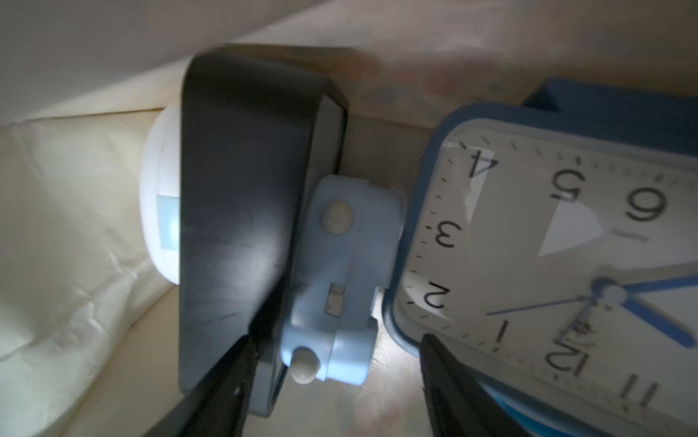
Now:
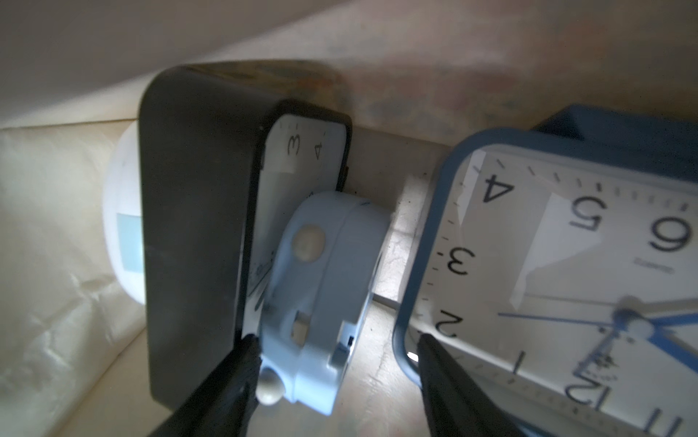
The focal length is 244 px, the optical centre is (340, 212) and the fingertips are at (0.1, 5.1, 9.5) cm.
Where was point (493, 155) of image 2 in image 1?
[478, 132]
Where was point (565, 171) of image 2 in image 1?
[546, 145]
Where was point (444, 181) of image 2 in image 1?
[430, 156]
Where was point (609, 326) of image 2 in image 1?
[587, 295]
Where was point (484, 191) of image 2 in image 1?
[470, 167]
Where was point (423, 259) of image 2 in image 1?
[410, 233]
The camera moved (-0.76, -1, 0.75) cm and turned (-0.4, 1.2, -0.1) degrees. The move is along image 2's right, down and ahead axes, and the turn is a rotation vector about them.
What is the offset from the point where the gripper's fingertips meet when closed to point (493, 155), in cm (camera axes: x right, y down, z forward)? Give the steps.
Same point in image 1: (478, 132)
Lens distortion: small
Without the rotation = (478, 132) rotated by (0.4, -1.2, 0.1) degrees = (472, 131)
Shift in y = 131 - 155 = -24 px
Pixels from centre = 131 - 212 = -81 px
Depth = (focal length * move down - pixels from centre * move ahead) / shift = (244 * (-1) - (-81) * 0.75) / (-24) = (-244 - (-60.75)) / (-24) = -183.25 / (-24) = 7.6 cm
Right of the camera = (x - centre x) * depth / focal length = (493 - 340) * 7.6 / 244 = 4.8 cm
Down from the camera = (y - centre y) * depth / focal length = (155 - 212) * 7.6 / 244 = -1.8 cm
From the fingertips = (right, down, depth) - fingertips = (4.8, -1.8, 7.6) - (0.1, 5.1, 9.5) = (4.7, -6.9, -1.9) cm
Between the fingers? no
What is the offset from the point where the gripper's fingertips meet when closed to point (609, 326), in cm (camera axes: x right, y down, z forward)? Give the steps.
Same point in image 1: (587, 295)
Lens distortion: small
Without the rotation = (587, 295) rotated by (0.4, -1.2, 0.1) degrees = (576, 292)
Shift in y = 292 - 326 = -34 px
Pixels from centre = 292 - 212 = 80 px
Depth = (focal length * move down - pixels from centre * move ahead) / shift = (244 * (-1) - 80 * 0.75) / (-34) = (-244 - 60) / (-34) = -304 / (-34) = 8.9 cm
Right of the camera ≈ 9.9 cm
Down from the camera ≈ 3.9 cm
From the fingertips = (right, down, depth) - fingertips = (9.9, 3.9, 8.9) - (0.1, 5.1, 9.5) = (9.8, -1.2, -0.6) cm
Between the fingers? no
